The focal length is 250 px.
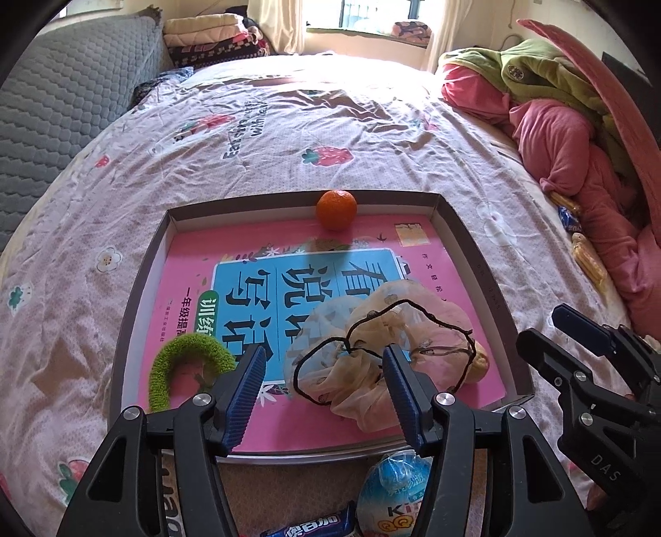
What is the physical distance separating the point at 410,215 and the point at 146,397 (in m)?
0.31

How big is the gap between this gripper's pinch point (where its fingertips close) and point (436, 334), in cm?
6.4

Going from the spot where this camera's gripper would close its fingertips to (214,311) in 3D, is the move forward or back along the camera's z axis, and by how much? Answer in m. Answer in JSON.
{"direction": "forward", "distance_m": 0.065}

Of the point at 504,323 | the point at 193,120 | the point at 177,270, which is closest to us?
the point at 504,323

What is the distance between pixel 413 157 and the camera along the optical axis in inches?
13.99

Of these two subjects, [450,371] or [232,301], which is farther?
[232,301]

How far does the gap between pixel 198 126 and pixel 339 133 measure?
27.4 centimetres

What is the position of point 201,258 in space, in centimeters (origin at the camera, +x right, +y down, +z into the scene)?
(-12.1, -2.4, 22.5)

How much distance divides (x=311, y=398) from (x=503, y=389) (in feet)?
0.49

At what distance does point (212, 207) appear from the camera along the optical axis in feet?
0.78

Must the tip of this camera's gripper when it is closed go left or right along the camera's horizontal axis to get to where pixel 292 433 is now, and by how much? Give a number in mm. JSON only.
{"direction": "left", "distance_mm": 22}

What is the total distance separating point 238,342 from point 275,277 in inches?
2.52

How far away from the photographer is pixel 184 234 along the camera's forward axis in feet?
0.79

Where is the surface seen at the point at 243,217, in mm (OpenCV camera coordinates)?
(-85, -68, 247)

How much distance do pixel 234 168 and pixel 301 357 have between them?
28.2 centimetres

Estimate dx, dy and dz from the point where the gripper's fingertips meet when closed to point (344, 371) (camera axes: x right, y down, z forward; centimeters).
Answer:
(1.1, 1.6, 0.9)

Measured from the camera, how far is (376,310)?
144 millimetres

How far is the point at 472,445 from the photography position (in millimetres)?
53

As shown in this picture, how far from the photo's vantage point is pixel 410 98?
0.53 meters

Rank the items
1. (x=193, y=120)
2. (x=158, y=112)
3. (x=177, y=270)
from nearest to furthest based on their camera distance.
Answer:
(x=177, y=270) < (x=193, y=120) < (x=158, y=112)

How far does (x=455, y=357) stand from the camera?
0.423ft

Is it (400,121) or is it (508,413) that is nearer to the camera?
(508,413)

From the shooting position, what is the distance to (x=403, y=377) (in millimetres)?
91

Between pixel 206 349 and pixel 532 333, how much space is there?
0.20 m

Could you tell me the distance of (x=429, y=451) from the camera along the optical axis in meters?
0.06

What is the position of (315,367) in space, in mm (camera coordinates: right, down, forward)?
(-7, 49, 143)

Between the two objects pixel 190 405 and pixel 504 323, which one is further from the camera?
pixel 504 323
